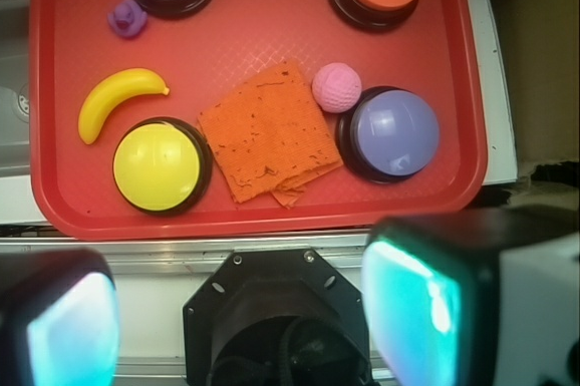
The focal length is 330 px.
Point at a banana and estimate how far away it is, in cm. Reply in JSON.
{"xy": [113, 97], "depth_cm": 28.1}
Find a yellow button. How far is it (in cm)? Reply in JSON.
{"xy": [158, 165], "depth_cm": 26.3}
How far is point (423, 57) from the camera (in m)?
0.310
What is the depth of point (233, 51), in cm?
30.3
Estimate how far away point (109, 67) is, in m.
0.300
